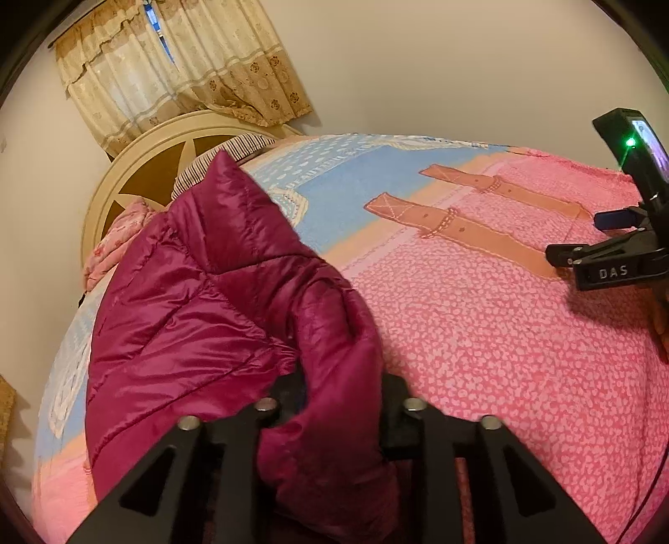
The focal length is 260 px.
<question>Estimate the camera's range to point (451, 386). [inches]</question>
<answer>5.3</answer>
<question>quick q: point (256, 152) farther from cam than point (522, 331)?</question>
<answer>yes</answer>
<question>Looking at this photo, is point (395, 144) or point (170, 447) farther from where the picture was taken?</question>
<answer>point (395, 144)</answer>
